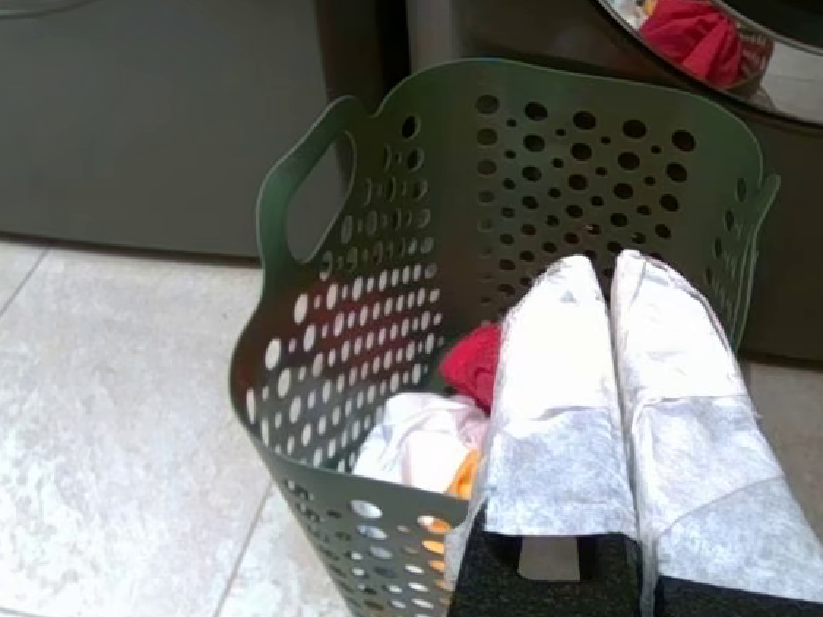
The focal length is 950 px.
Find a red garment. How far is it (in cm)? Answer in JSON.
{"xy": [690, 31], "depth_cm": 67.2}
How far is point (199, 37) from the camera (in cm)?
79.1
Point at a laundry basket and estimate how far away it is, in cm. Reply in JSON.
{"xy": [528, 167], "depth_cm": 78.2}
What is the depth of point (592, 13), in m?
0.69
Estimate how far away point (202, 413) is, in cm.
87.3
